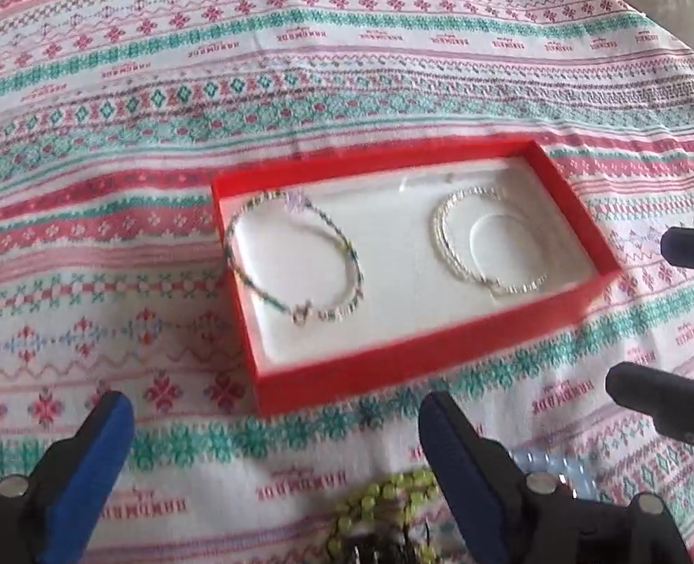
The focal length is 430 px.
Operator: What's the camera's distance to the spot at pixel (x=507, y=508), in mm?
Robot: 70 millimetres
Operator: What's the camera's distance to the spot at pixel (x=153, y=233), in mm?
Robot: 210 millimetres
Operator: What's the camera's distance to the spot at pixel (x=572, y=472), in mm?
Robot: 185 millimetres
